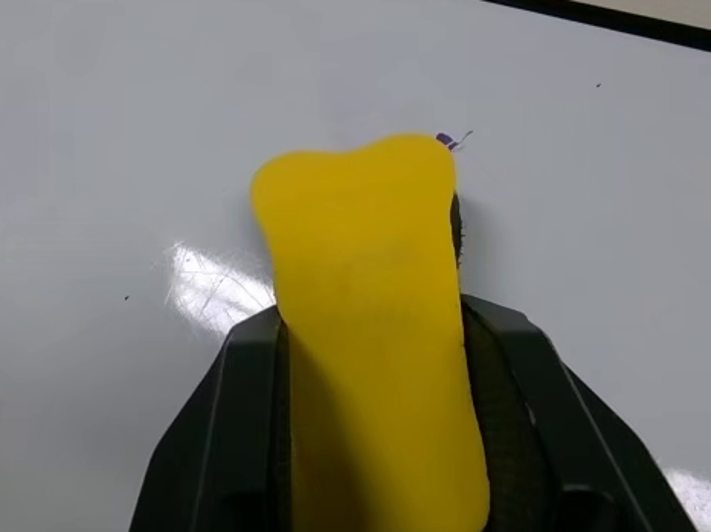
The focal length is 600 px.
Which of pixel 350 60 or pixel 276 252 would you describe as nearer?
pixel 276 252

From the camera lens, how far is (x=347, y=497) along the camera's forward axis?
3.38 inches

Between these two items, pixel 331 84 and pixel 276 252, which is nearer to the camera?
pixel 276 252

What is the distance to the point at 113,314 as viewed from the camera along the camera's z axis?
0.440 feet

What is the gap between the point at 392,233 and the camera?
9.8 centimetres

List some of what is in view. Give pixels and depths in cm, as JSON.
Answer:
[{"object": "eraser", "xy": [369, 349], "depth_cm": 9.0}]

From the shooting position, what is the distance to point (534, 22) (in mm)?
137

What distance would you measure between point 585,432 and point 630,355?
4.8 centimetres

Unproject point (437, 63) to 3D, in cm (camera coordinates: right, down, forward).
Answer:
(1.8, -4.6, 13.7)

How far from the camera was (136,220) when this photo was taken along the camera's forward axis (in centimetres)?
14.2

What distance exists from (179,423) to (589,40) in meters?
0.117

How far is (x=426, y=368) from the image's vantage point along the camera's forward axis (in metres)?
0.089

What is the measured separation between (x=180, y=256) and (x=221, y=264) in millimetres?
11

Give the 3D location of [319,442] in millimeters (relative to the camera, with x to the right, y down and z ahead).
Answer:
(-5, 26, 88)

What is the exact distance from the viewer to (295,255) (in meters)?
0.097

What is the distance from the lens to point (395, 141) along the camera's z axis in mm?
105

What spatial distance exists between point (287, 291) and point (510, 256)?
4.7 centimetres
